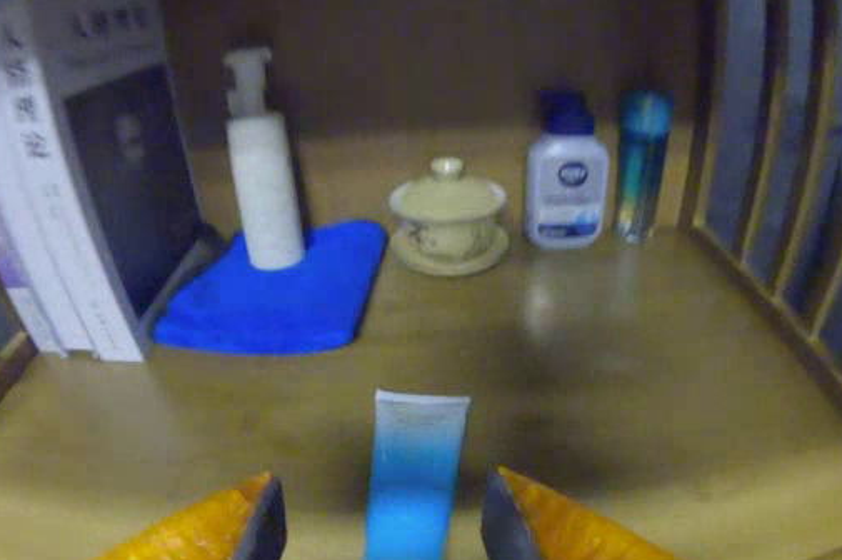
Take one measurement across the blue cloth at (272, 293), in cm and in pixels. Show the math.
Real span ≈ 14.5 cm
Endpoints: (167, 306), (372, 282)
Span in the image = √((372 − 167)² + (306 − 282)²) = 206 px
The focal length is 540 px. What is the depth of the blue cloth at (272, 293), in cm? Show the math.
Depth = focal length × real span / span in the image = 540 × 14.5 / 206 = 38.0 cm
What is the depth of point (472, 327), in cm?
34.4
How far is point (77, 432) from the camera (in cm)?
26.7
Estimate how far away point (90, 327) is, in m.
0.315
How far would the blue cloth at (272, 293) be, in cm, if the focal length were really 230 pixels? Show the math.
Depth = focal length × real span / span in the image = 230 × 14.5 / 206 = 16.2 cm
